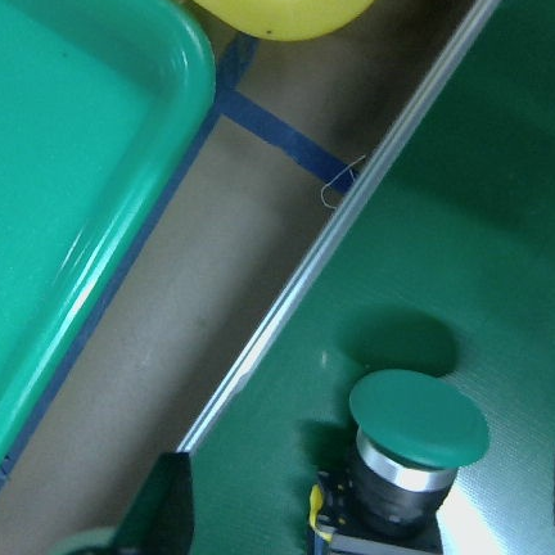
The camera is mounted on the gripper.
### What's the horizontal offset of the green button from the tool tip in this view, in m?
Right: 0.012 m.

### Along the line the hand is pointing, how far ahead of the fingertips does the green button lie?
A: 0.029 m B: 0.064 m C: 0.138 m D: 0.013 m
D

